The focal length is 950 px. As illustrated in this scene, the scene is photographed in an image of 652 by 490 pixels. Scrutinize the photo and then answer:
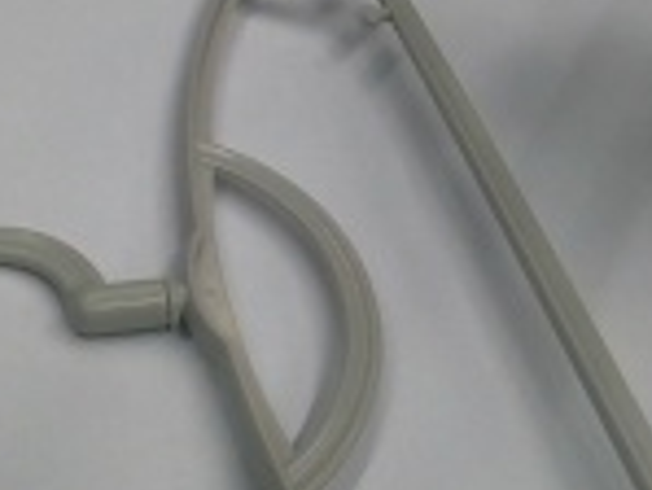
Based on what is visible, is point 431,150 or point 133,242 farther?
point 431,150

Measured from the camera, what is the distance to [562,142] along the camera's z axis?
351mm

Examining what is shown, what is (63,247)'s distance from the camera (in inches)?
10.45

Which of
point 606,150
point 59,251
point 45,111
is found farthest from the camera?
point 606,150

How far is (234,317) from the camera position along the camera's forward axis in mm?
263

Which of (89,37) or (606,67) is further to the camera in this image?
(606,67)

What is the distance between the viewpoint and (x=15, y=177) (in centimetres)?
28.6

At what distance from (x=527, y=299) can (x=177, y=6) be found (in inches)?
6.84

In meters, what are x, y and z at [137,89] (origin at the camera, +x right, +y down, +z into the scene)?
(-0.066, -0.054, 0.325)

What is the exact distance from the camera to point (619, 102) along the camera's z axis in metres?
0.38

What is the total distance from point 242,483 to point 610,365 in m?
0.10

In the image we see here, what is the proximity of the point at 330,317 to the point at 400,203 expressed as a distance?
55mm

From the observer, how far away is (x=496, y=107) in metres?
0.36

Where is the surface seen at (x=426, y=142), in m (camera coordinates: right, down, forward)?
(0.035, -0.037, 0.337)

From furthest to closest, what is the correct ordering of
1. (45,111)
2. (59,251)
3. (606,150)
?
1. (606,150)
2. (45,111)
3. (59,251)

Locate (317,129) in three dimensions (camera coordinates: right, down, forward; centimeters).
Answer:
(-0.3, -4.1, 33.0)

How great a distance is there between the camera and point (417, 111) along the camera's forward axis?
34.9 cm

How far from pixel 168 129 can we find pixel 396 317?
99 millimetres

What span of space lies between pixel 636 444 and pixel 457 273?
73mm

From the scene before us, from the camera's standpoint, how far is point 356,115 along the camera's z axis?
0.34 m

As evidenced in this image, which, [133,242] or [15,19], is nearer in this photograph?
[133,242]

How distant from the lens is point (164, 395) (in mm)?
247
